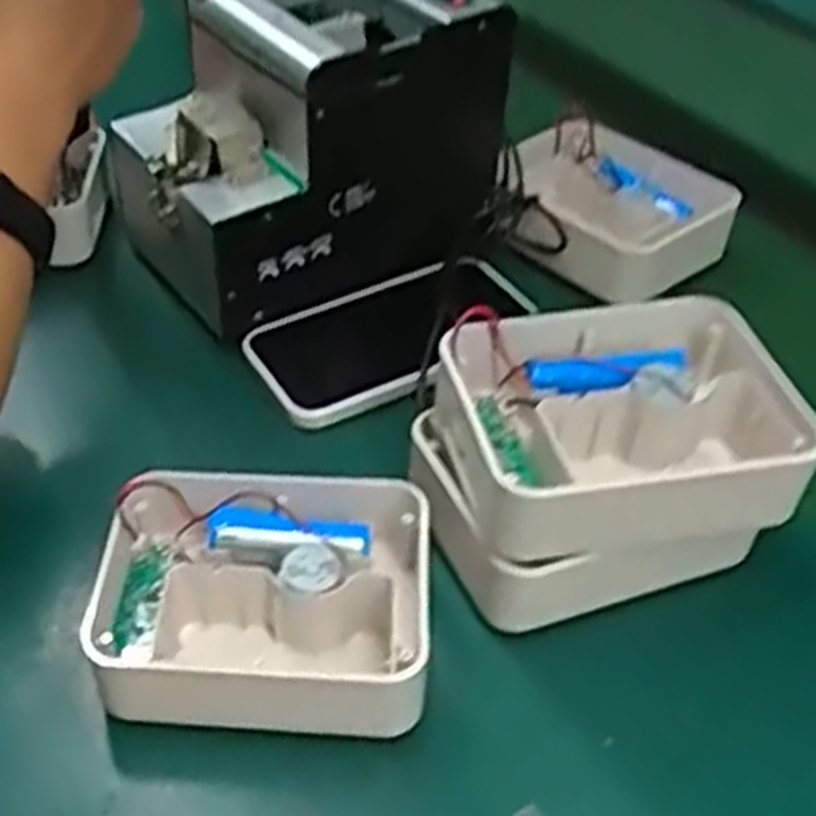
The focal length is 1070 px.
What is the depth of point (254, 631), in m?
0.406
